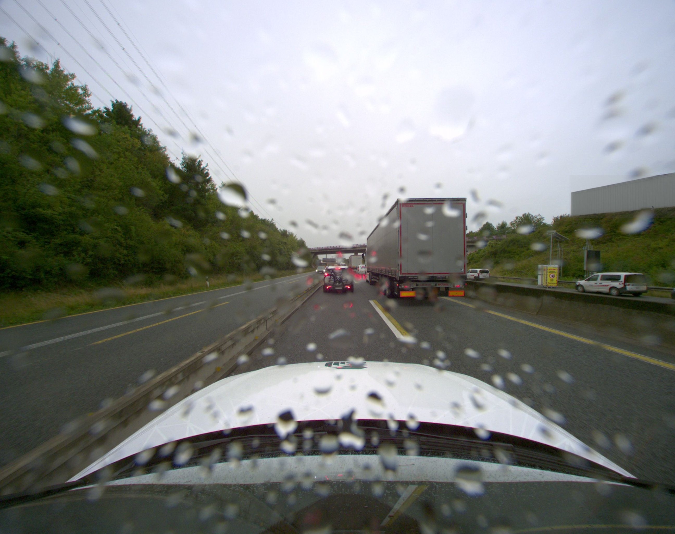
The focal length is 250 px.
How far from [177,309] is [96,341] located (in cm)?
406

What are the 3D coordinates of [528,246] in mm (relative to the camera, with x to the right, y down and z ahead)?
(34903, -3548, 47360)

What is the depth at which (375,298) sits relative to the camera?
38.0 ft

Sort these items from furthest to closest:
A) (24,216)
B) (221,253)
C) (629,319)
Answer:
(221,253)
(24,216)
(629,319)

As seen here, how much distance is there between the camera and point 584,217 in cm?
3965

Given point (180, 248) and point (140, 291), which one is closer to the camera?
point (140, 291)

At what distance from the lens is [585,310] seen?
20.9 ft

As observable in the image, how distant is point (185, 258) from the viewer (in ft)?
68.9

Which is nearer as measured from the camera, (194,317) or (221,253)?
(194,317)

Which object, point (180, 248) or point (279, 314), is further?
point (180, 248)

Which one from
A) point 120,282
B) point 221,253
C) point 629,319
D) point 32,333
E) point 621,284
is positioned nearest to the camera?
point 629,319

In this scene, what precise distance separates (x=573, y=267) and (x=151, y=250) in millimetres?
43675

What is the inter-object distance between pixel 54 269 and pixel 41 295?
4.31 ft

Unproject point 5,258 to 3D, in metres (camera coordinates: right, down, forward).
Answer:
(-12.10, -0.26, 9.07)

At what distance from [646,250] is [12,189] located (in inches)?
1955

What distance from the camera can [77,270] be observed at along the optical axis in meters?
12.0

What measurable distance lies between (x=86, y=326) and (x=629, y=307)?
13.0 meters

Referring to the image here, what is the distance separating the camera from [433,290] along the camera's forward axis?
11671mm

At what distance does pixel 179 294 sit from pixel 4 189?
766 centimetres

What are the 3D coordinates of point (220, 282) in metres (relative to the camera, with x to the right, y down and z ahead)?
(-10.19, 1.38, 21.17)

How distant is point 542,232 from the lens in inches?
1911

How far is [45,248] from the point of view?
10547 mm

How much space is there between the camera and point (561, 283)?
27.9 meters
